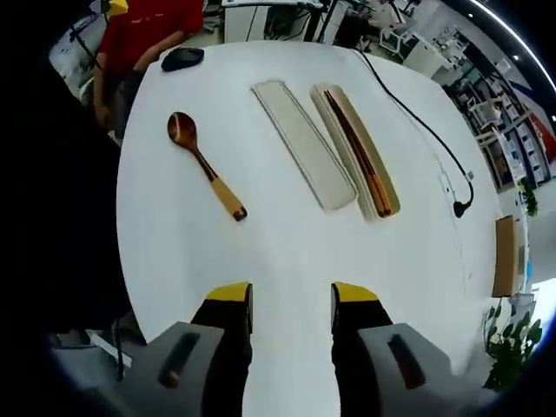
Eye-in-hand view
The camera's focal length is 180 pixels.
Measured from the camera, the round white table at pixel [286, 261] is 197 millimetres away.
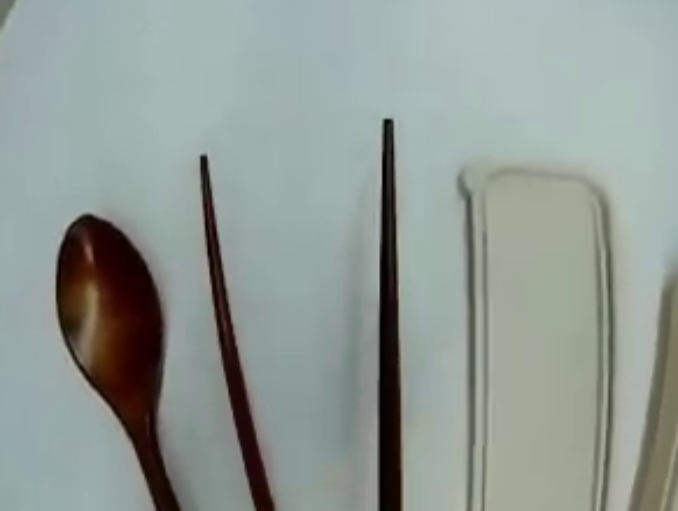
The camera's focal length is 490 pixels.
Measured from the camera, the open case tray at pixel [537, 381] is 161 millimetres away.
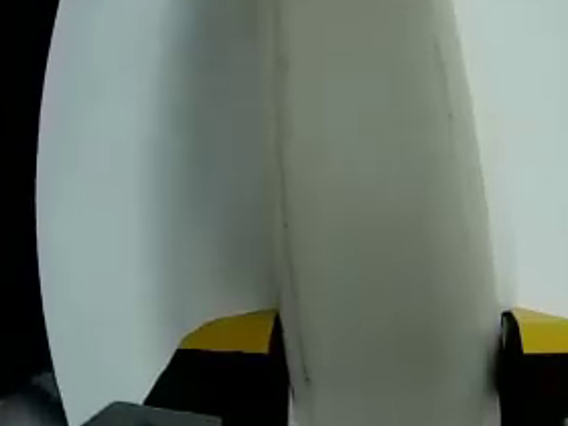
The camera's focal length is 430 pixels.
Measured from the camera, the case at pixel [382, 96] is 101 millimetres away.
